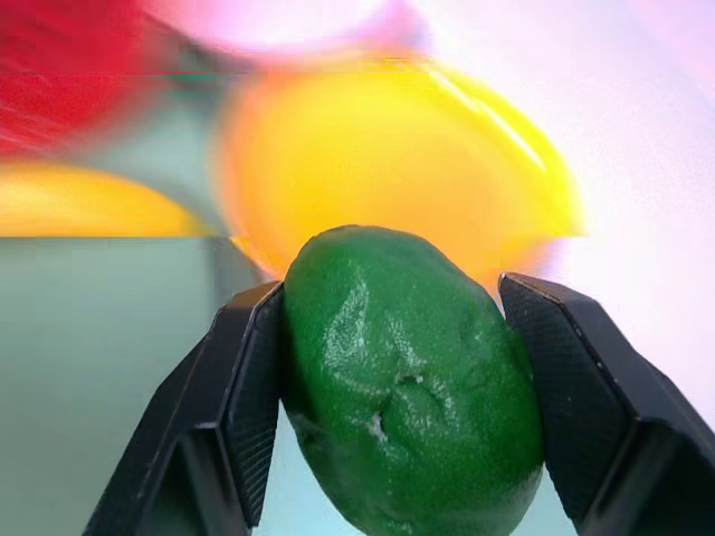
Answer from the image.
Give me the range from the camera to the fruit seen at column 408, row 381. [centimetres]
7.0
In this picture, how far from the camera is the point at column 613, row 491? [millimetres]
61
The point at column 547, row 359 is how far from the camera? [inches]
3.0
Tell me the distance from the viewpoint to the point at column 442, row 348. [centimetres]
7.2
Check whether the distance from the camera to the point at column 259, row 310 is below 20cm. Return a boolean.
true
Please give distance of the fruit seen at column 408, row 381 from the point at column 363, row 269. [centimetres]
2.1
